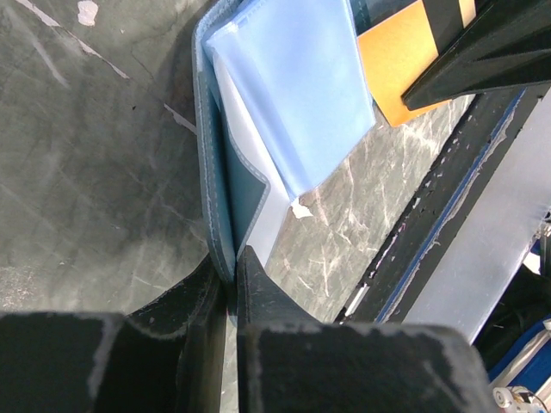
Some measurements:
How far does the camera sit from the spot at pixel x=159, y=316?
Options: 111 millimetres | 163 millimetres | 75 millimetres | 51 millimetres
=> 75 millimetres
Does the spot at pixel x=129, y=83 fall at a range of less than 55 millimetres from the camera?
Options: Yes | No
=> No
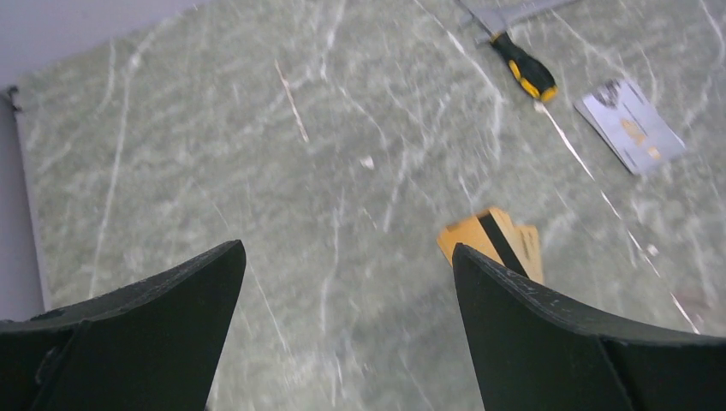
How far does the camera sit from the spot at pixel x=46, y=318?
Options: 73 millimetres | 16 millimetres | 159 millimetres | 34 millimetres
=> 73 millimetres
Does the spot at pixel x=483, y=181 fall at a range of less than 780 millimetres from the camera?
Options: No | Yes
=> Yes
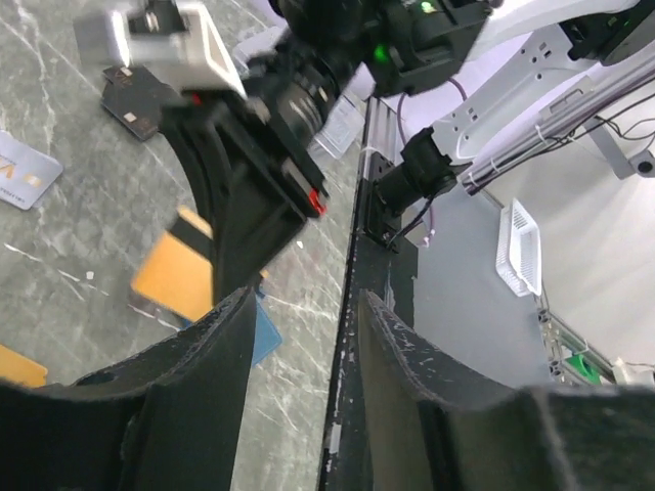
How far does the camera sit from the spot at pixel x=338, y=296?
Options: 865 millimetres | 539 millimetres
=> 539 millimetres
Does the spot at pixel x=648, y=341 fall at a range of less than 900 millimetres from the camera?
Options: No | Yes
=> No
